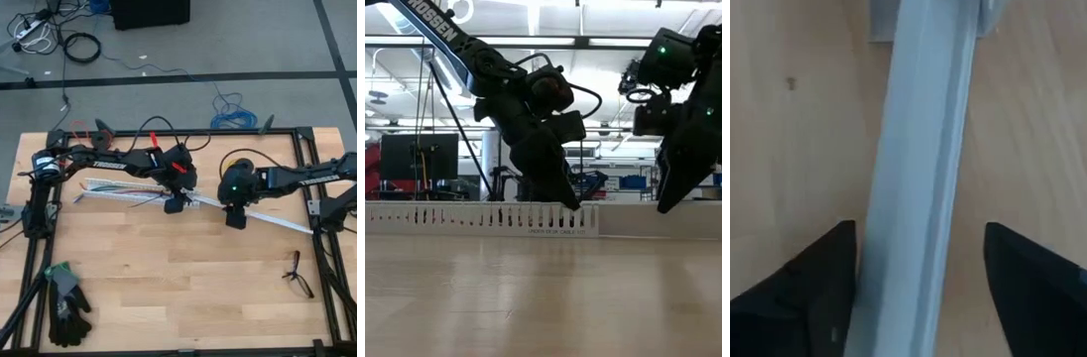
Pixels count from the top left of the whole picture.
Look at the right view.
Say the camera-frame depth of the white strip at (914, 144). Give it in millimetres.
About 105 millimetres.
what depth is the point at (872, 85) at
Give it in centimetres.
About 15.3 centimetres.
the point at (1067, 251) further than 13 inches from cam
No.
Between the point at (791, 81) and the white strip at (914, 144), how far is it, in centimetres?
About 7.5 centimetres.
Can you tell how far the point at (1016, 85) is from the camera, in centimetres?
About 16.0 centimetres.
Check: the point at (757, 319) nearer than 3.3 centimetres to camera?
No.
